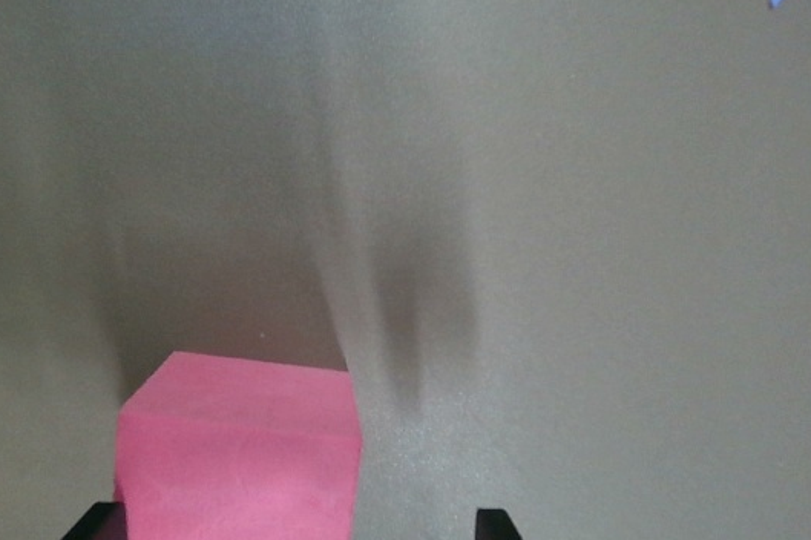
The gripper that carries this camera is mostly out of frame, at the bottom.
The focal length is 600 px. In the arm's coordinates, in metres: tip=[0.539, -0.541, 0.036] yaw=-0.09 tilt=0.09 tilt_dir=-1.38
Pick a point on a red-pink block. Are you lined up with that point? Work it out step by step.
Red-pink block: pixel (239, 497)
Spot straight below the gripper: (301, 538)
Gap right in the picture ≈ -0.014 m
Gap up in the picture ≈ 0.021 m
Picture right, in the arm's axes = (cos(yaw), sin(yaw)) = (cos(-0.09), sin(-0.09)) = (0.996, -0.090)
Picture up, in the arm's axes = (-sin(yaw), cos(yaw)) = (0.090, 0.996)
Move = gap right × picture right + gap up × picture up = -0.014 × (0.996, -0.090) + 0.021 × (0.090, 0.996) = (-0.012, 0.022) m
New position = tip + move = (0.539, -0.541) + (-0.012, 0.022) = (0.527, -0.519) m
Distance to move = √((-0.012)² + 0.022²) = 0.025 m
Lined up (within 0.02 m)? 0.025 ≥ 0.02, so no
